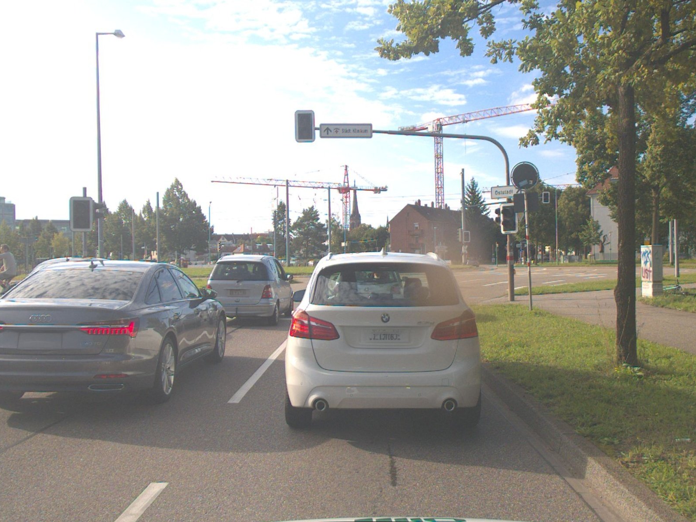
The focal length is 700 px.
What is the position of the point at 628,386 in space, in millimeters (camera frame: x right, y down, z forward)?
(2875, 1228, 7112)

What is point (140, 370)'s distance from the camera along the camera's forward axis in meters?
6.82

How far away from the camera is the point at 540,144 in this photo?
9.55 metres

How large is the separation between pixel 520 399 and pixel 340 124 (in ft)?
60.6

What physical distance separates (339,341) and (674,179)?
1220 inches

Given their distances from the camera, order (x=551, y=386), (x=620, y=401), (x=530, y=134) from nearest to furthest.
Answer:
(x=620, y=401) → (x=551, y=386) → (x=530, y=134)

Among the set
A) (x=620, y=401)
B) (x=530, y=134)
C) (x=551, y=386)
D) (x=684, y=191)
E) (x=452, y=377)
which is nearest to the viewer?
(x=452, y=377)

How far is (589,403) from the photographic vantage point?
632 cm

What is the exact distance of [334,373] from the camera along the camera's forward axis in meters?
5.83

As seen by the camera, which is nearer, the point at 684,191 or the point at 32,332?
the point at 32,332

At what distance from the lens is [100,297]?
6.73 m

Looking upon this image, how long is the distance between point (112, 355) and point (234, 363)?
3682 mm

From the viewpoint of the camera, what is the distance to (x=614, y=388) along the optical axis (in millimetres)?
7011

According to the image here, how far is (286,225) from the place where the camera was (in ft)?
232

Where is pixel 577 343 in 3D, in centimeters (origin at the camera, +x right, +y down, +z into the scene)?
(341, 117, 1032)

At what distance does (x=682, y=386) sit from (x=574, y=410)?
160 cm

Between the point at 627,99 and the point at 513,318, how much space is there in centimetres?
634

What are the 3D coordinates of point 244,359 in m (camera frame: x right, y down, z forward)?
(-1.57, 1.42, 10.77)

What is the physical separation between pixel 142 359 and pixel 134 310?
1.82ft

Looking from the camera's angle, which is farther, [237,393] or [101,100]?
[101,100]

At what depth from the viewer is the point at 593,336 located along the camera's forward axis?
1095cm

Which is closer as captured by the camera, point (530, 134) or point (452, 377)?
point (452, 377)

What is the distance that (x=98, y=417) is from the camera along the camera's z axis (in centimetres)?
660
